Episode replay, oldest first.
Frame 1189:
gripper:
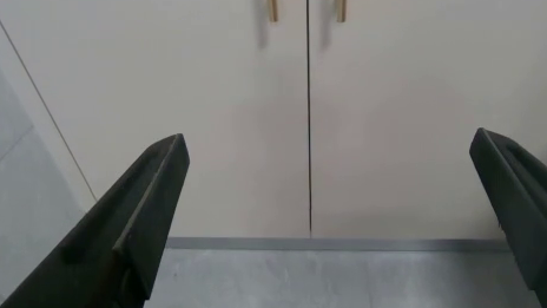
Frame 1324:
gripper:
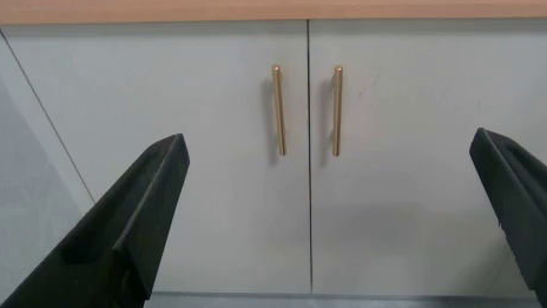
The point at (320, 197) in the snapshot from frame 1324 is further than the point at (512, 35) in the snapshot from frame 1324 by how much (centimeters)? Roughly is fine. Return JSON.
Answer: {"answer_cm": 21}
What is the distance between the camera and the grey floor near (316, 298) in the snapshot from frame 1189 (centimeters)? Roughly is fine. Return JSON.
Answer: {"answer_cm": 77}
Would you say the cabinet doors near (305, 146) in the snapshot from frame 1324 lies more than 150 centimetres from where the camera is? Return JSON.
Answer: {"answer": false}
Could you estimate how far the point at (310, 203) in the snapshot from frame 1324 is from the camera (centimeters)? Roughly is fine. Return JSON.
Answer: {"answer_cm": 68}
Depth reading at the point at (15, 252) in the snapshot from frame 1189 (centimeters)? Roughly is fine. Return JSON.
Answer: {"answer_cm": 59}
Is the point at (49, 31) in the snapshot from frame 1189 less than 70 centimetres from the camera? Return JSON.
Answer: {"answer": true}
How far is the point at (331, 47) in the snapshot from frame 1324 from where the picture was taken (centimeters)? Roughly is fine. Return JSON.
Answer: {"answer_cm": 49}
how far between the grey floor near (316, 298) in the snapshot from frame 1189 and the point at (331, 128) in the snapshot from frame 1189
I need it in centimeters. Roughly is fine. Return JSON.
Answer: {"answer_cm": 38}
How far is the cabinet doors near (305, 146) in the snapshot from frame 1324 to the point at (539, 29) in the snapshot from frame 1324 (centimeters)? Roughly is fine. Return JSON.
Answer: {"answer_cm": 35}
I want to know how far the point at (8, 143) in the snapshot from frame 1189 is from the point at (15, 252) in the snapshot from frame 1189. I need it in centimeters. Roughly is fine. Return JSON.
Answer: {"answer_cm": 16}
